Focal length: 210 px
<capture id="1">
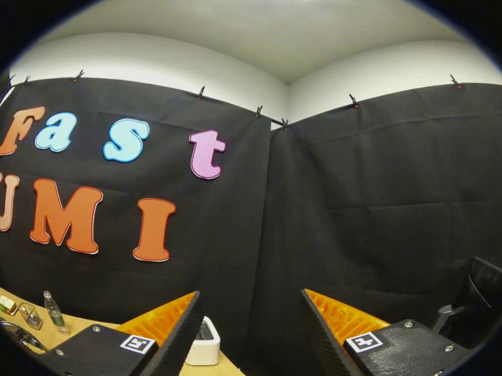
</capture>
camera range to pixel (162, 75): 152.3 centimetres
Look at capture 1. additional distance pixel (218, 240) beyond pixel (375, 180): 23.8 centimetres
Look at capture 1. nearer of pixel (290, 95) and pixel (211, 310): Pixel (211, 310)
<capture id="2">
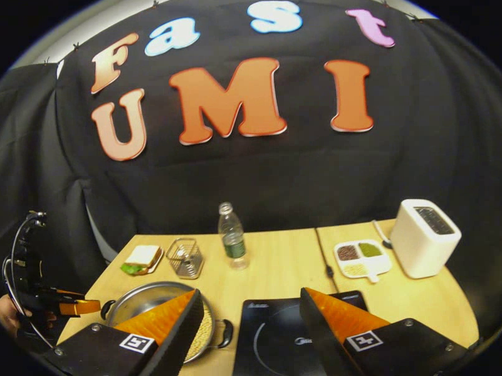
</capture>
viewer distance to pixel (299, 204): 68.9 centimetres
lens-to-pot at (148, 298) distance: 35.2 centimetres
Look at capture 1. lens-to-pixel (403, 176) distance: 53.5 centimetres
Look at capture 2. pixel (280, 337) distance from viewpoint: 25.7 centimetres
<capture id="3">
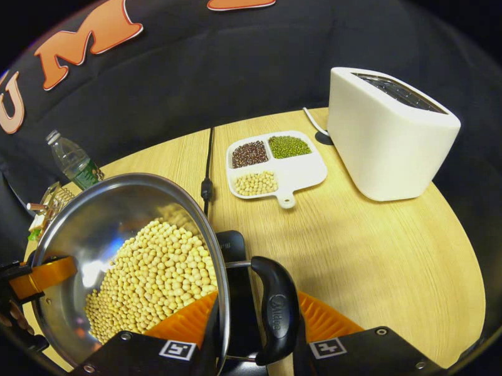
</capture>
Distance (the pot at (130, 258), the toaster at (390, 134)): 32.9 centimetres
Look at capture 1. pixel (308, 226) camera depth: 84.8 centimetres
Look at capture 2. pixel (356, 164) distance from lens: 60.8 centimetres
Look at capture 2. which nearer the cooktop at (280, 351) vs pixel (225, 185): The cooktop at (280, 351)
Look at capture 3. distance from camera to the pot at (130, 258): 19.5 centimetres
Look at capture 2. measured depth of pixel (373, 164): 60.2 centimetres
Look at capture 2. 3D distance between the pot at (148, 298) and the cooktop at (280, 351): 32.3 centimetres
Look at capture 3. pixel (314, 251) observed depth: 20.5 centimetres
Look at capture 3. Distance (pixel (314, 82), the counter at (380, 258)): 47.4 centimetres
